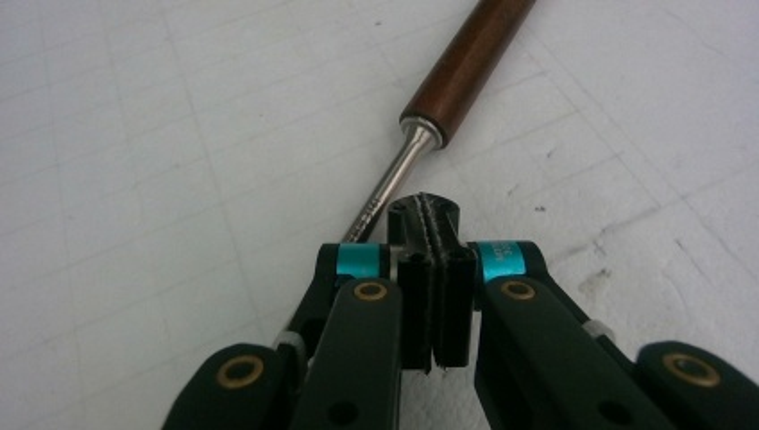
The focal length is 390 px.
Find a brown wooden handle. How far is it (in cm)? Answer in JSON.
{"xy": [444, 99], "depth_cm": 10.8}
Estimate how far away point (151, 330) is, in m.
0.105
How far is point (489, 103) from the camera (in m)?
0.131
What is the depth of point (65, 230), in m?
0.119
